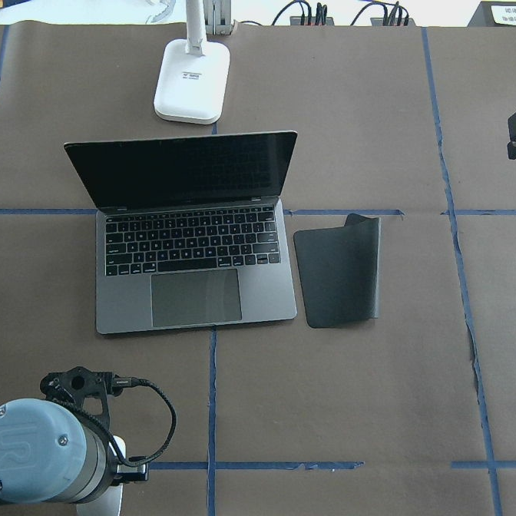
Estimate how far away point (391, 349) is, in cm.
82.1
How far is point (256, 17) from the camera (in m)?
1.190
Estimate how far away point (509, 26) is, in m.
1.043
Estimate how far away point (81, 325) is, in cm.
82.5
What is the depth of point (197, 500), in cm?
73.9
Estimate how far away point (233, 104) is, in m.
0.976
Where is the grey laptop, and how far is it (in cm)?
(210, 213), 88.8 cm
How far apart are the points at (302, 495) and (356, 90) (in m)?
0.702
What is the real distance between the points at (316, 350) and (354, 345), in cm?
5.8
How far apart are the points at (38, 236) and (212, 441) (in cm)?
43.4
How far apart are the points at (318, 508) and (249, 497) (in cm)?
9.4
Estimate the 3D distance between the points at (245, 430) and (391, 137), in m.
0.564
